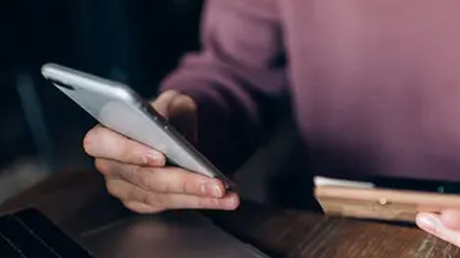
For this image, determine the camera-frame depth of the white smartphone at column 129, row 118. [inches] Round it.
Approximately 28 inches
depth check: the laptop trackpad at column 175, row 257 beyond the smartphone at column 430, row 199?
Yep
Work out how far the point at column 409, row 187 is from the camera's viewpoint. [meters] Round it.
Approximately 0.63 meters
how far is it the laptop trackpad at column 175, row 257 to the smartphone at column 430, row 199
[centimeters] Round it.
Approximately 19 centimeters
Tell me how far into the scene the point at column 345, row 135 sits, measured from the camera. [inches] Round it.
Approximately 39 inches
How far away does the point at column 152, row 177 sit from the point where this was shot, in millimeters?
Approximately 765 millimeters
